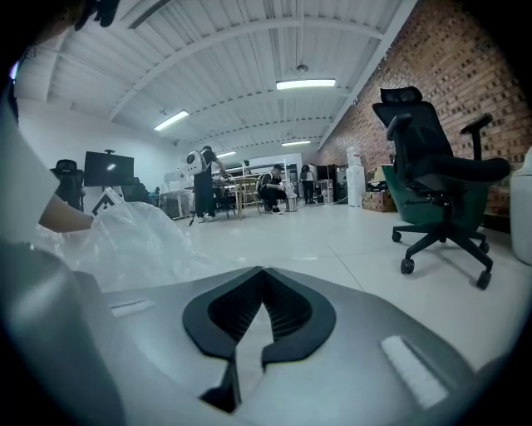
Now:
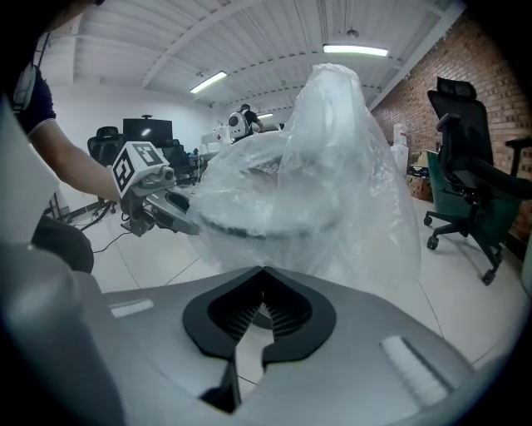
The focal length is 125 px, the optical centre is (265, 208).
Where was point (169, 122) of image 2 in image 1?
[132, 159]
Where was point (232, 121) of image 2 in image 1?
[189, 158]
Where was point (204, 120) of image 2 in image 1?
[165, 159]
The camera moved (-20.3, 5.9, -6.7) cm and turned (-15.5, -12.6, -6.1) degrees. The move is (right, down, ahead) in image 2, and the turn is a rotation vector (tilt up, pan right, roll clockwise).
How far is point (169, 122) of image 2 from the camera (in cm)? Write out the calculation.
Match in image 1: (132, 159)
Lens distortion: too large to triangulate
Depth by eye: about 233.7 cm
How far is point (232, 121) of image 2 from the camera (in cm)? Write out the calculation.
Match in image 1: (189, 158)
Lens distortion: too large to triangulate
Depth by eye: about 187.6 cm
